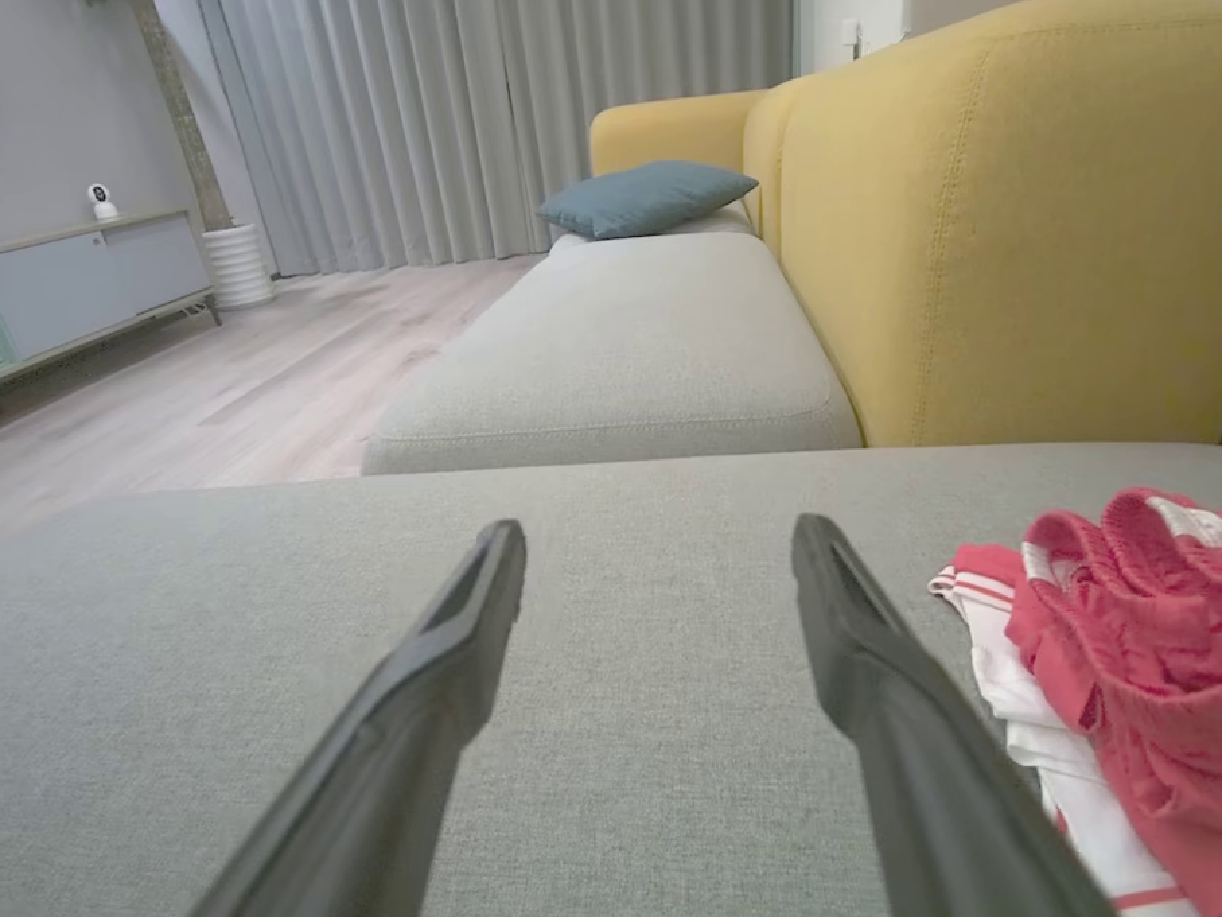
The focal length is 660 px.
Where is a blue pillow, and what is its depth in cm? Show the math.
Pixel: (639, 201)
Endpoints: (555, 224), (742, 174)
Apparent size = √((742 − 555)² + (224 − 174)²) = 194 px
Physical size ≈ 52.1 cm
Distance = focal length × physical size / apparent size = 660 × 52.1 / 194 = 177.2 cm
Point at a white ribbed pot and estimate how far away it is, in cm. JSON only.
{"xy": [233, 245], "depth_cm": 307.7}
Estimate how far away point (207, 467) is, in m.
1.53
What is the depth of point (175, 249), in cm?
267.8
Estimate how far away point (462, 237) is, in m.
3.76
